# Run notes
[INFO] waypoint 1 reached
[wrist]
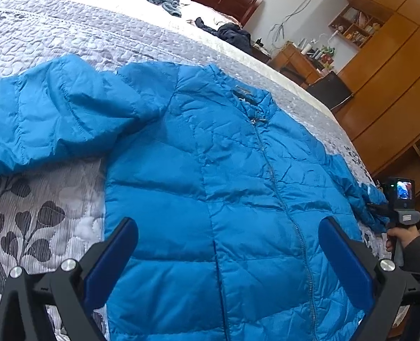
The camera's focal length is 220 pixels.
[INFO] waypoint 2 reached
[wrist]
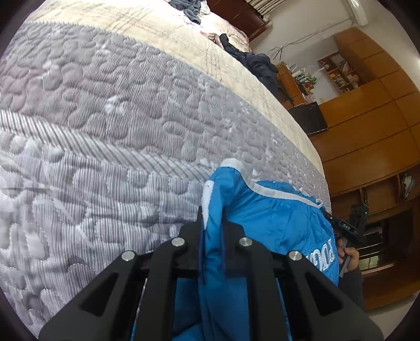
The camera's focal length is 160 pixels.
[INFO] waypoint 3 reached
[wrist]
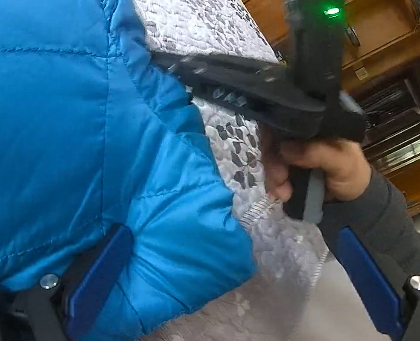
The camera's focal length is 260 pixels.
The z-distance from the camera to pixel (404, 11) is 109 cm.
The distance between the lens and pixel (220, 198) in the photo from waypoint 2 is 12 cm.
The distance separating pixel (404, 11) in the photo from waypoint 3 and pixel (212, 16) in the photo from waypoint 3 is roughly 159 cm.
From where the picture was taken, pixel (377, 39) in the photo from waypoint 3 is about 130 cm away.
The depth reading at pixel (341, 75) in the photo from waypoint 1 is 178 cm.
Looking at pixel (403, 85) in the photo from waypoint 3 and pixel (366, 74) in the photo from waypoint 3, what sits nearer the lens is pixel (366, 74) in the photo from waypoint 3.
